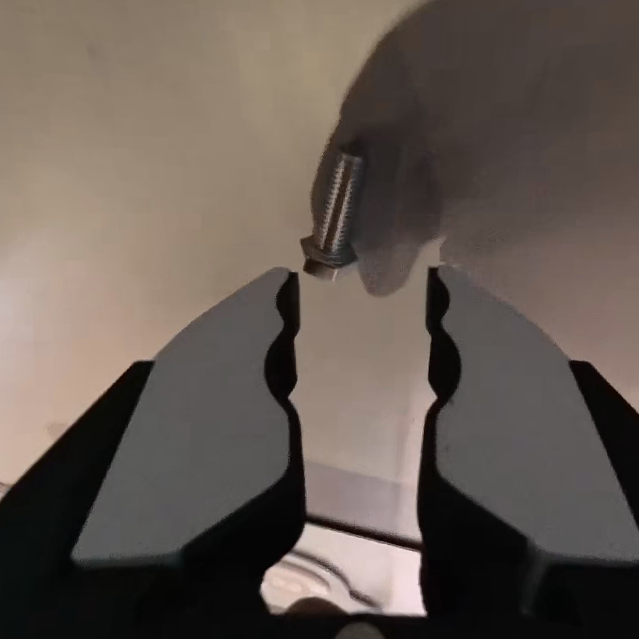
[request] Give the depth of the grey table at column 95, row 36 relative to the camera. Give it in centimeters. Round it.
[reply] 13 cm
[request] The silver bolt at column 335, row 207 — depth, in centimeters? Round it.
[reply] 13 cm
[request] What distance is there between the grey table at column 95, row 36 and the silver bolt at column 335, row 207, in centimeters? Round it.
[reply] 7 cm
[request] Find the distance between pixel column 523, row 410 and the camera. Give it in centimeters. Round it.
[reply] 8 cm
[request] Of pixel column 71, row 319 and pixel column 382, row 181, which lies nearer to the camera?
[reply] Pixel column 382, row 181
[request] Estimate the camera's range to pixel column 153, row 525. Give it in centimeters. Round it.
[reply] 7 cm
[request] camera to pixel column 523, row 306 distance pls
Give it in centimeters. Round it.
[reply] 15 cm
[request] Distance from camera to pixel column 26, row 88: does it exceed 9 cm? Write 1 for yes and 0 for no.
[reply] 1
